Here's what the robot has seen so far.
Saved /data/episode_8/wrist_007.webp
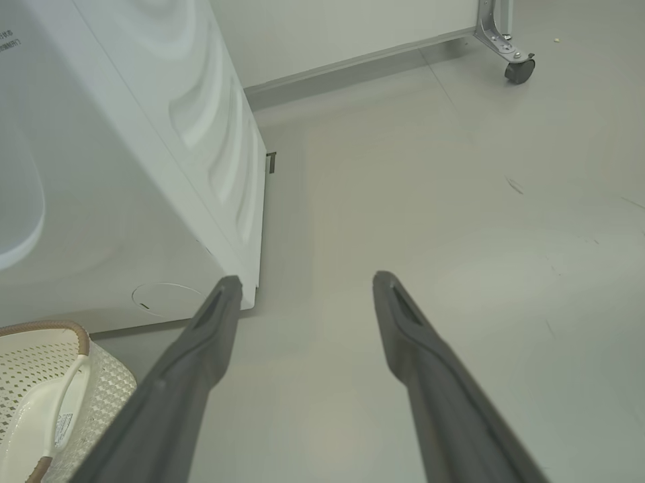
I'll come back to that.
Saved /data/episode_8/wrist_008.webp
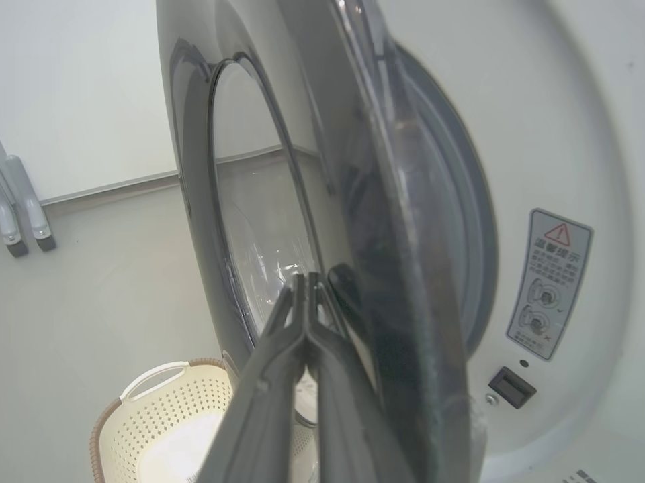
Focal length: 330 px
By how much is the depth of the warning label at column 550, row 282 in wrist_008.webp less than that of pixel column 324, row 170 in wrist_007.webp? 55.6 cm
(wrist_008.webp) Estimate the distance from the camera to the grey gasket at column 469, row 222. 18.7 cm
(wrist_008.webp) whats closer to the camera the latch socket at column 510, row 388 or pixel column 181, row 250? The latch socket at column 510, row 388
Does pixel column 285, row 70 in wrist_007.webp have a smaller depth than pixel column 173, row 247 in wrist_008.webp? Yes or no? Yes
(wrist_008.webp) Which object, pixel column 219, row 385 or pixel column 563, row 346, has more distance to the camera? Pixel column 219, row 385
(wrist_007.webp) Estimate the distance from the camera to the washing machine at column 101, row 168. 29.0 cm
